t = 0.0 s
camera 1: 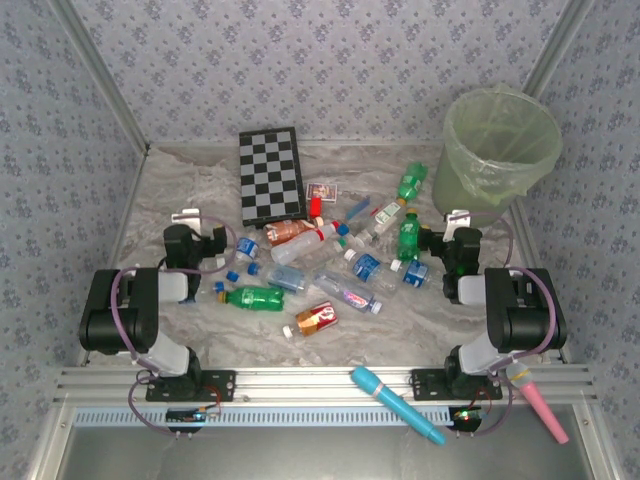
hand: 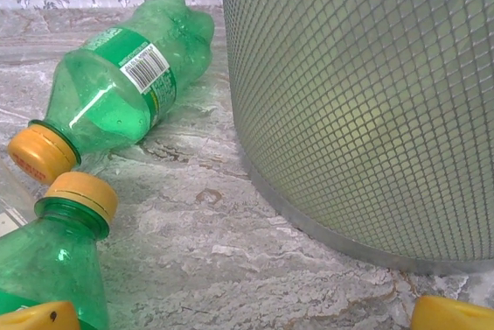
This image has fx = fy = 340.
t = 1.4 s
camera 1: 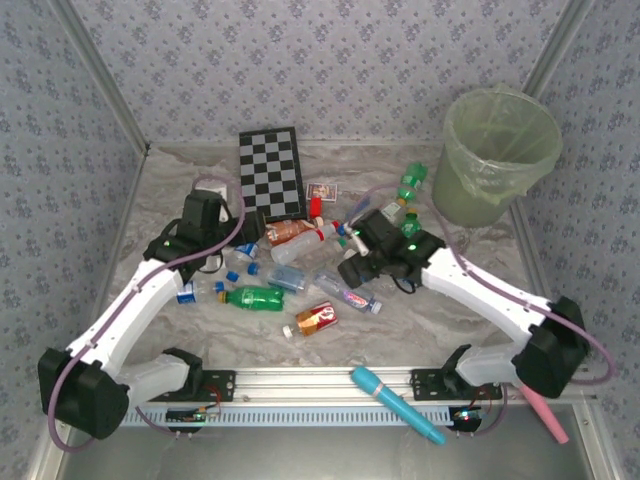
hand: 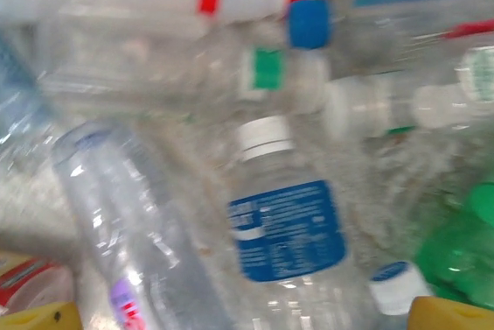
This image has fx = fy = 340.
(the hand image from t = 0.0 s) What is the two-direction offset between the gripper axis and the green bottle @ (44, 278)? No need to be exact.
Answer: Before approaching the green bottle @ (44, 278), the arm must first move 6 cm to the left and 0 cm up.
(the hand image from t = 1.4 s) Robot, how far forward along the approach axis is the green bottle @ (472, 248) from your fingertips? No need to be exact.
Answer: For the fingertips to be even with the green bottle @ (472, 248), the arm must advance 10 cm.
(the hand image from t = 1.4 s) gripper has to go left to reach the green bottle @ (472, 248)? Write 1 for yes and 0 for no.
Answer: 0
